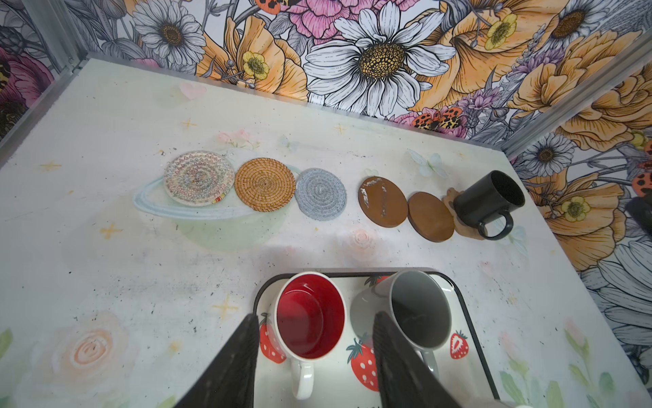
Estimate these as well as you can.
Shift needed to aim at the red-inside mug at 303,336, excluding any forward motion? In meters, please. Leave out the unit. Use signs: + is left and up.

[+0.017, -0.209]

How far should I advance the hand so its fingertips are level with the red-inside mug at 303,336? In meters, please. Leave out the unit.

0.137

